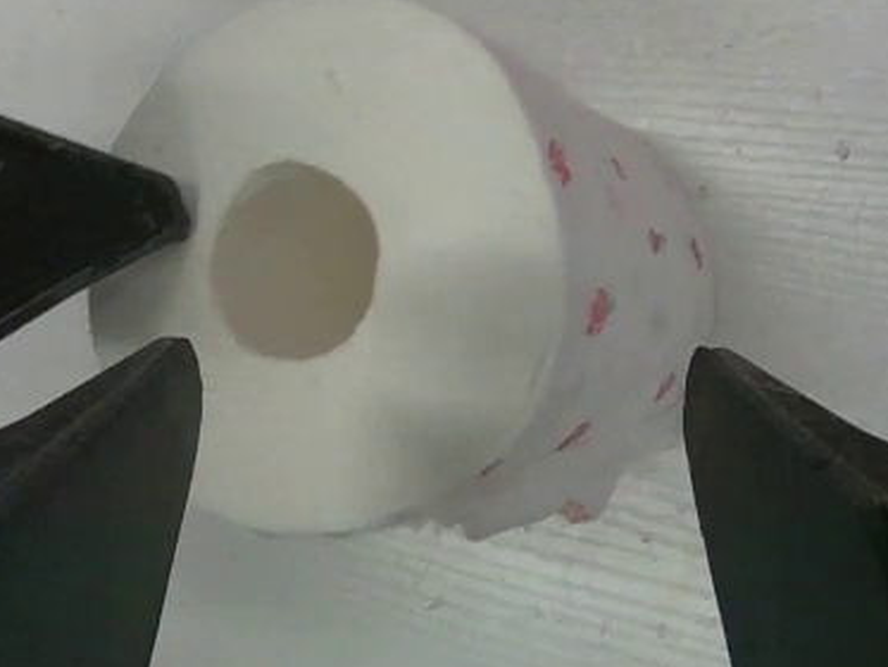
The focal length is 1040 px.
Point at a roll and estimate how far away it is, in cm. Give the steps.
Location: (434, 370)
Edges: (366, 529), (447, 18)
Apparent size = √((447 - 366)² + (529 - 18)²) = 517 px
Physical size ≈ 9.4 cm
Distance from the camera = focal length · physical size / apparent size = 1040 · 9.4 / 517 = 18.9 cm
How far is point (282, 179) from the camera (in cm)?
20.6
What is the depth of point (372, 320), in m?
0.19
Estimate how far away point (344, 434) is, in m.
0.19
